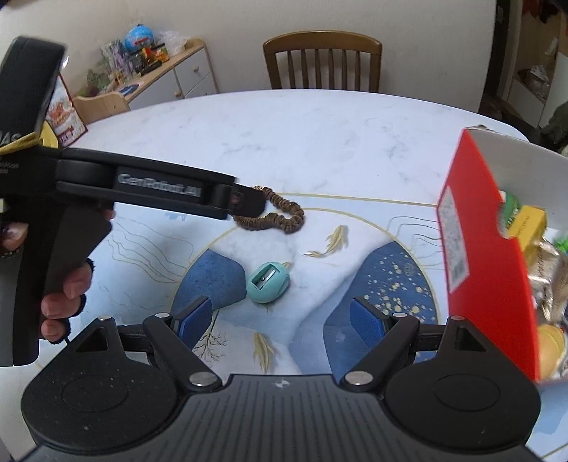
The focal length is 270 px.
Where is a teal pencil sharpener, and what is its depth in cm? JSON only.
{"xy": [269, 281], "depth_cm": 21.8}
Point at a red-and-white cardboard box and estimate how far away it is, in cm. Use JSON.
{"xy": [486, 268], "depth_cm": 14.2}
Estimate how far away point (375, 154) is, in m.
0.330
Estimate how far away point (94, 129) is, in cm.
58.2
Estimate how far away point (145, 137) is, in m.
0.458
